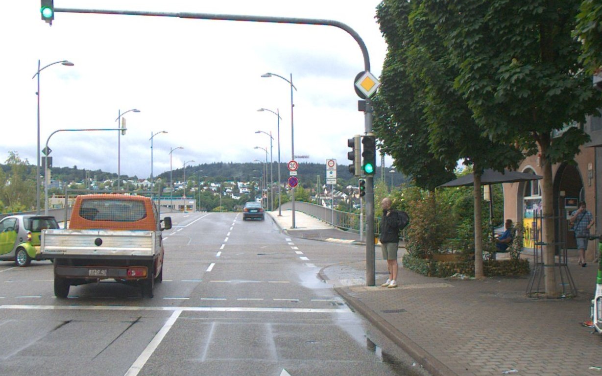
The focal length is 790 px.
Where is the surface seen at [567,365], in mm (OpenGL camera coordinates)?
(2581, -1640, -7722)

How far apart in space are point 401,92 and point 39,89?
2491 cm

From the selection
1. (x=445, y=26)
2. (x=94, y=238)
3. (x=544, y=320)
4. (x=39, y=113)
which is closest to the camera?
(x=544, y=320)

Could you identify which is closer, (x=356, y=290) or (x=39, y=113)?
(x=356, y=290)

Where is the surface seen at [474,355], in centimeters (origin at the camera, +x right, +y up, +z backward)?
(183, -169, -841)

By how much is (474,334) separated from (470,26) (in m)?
5.98

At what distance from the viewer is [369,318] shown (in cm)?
1243

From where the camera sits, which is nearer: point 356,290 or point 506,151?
point 356,290

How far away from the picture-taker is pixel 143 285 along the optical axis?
14.7 meters

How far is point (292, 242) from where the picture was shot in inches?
1473

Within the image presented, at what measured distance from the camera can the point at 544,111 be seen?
13679 mm

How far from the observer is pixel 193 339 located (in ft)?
32.8

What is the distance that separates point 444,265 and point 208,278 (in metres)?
5.76

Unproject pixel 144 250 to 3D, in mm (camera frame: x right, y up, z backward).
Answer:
(-2730, -1041, -13704)

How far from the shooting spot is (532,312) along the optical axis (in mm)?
11645

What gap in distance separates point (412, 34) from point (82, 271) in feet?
32.4

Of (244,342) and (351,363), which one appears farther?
(244,342)

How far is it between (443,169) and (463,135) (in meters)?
5.00

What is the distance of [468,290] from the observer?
15249mm

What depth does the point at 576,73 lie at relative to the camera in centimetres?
1248

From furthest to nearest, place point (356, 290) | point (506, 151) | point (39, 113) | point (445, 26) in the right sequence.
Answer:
point (39, 113) → point (506, 151) → point (356, 290) → point (445, 26)

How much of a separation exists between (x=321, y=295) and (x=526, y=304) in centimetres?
442

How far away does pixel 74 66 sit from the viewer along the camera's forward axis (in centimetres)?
4091
